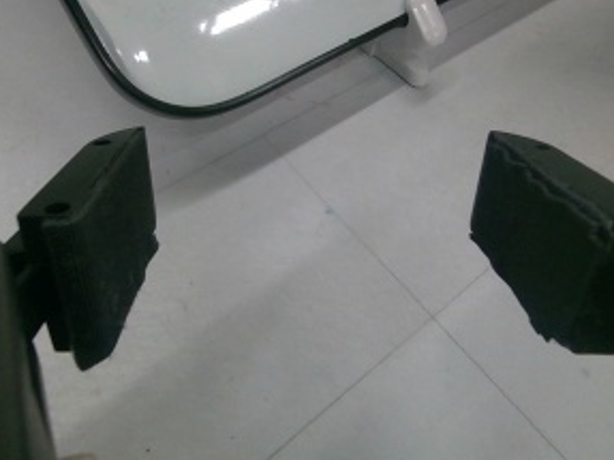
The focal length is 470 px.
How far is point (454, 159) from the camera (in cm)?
18.3
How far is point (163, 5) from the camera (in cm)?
14.1
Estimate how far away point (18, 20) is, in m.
0.22
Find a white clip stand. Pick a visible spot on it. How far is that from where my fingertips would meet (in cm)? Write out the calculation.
Where the fingertips would meet: pixel (307, 183), depth ≈ 10.8 cm
White clip stand: pixel (401, 48), depth ≈ 19.3 cm
Ahead = object depth - fingertip depth = 19.3 - 10.8 = 8.5 cm
Right of the fingertips ≈ 4.3 cm
Down from the fingertips ≈ -6.0 cm
Distance = √(ahead² + right² + down²) = √(8.5² + 4.3² + (-6.0)²) = 11.3 cm
